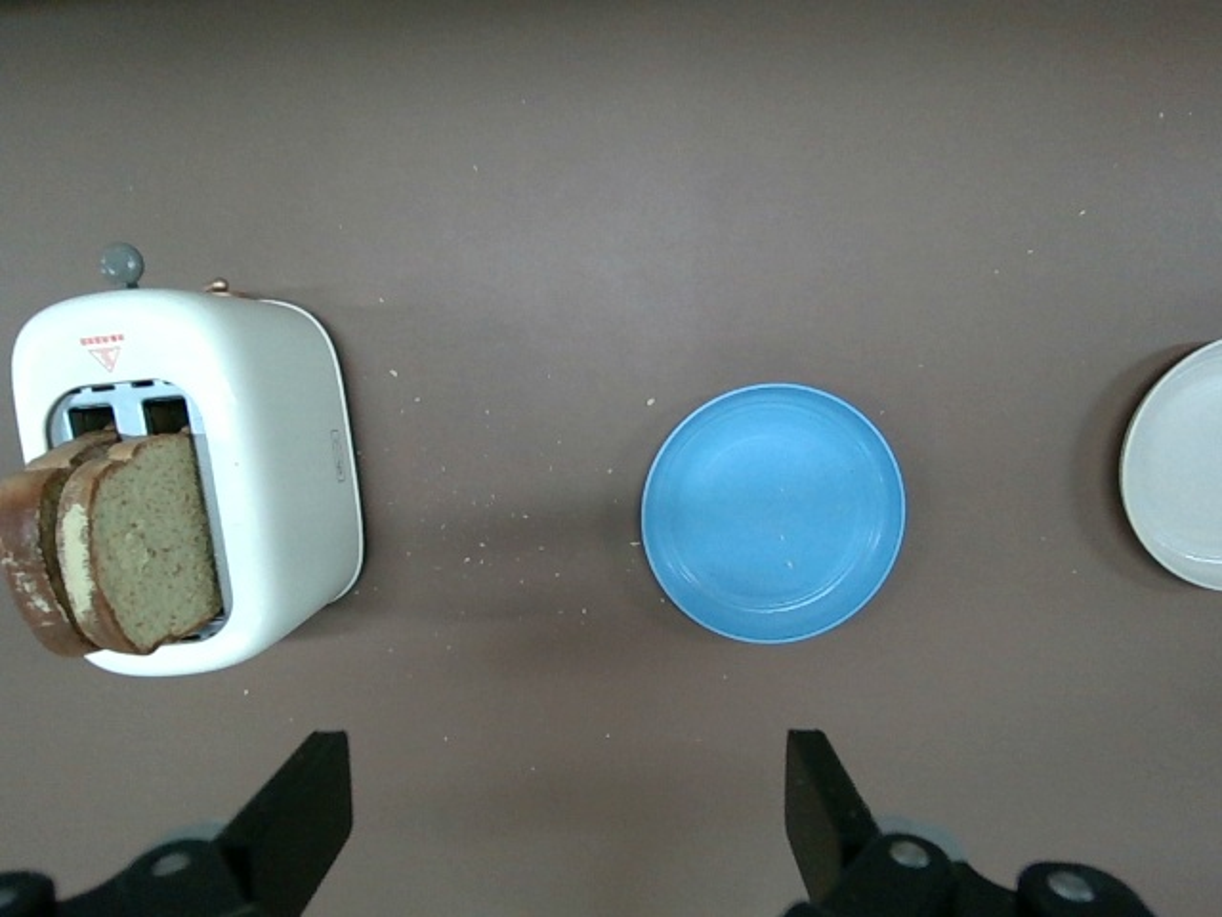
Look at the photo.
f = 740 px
> the tan bread slice at pixel (138, 562) how wide
Roughly is fine. Reply in plain English.
My estimate is 8 cm.
> How much is the width of the blue plate? Roughly is fine. Reply in plain English.
Somewhere near 20 cm.
> The blue plate and the tan bread slice at pixel (138, 562): which is further from the camera? Reply in plain English.
The blue plate is the more distant one.
> Can you estimate how far the tan bread slice at pixel (138, 562) is from the blue plate at pixel (774, 488)? Roughly is fine. Reply in plain English.
My estimate is 42 cm.
